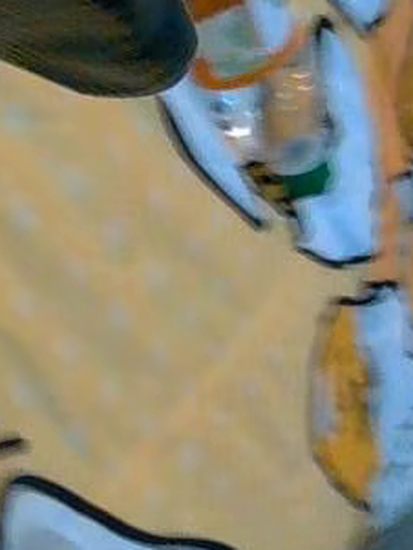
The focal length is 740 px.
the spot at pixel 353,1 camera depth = 44.6 centimeters
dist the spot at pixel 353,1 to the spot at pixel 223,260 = 21.2 centimeters
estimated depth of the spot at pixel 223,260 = 33.2 centimeters
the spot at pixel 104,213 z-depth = 26.7 centimeters
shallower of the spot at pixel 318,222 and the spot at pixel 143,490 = The spot at pixel 143,490
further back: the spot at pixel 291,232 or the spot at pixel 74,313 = The spot at pixel 291,232
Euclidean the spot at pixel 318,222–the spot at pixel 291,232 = 3.3 centimeters
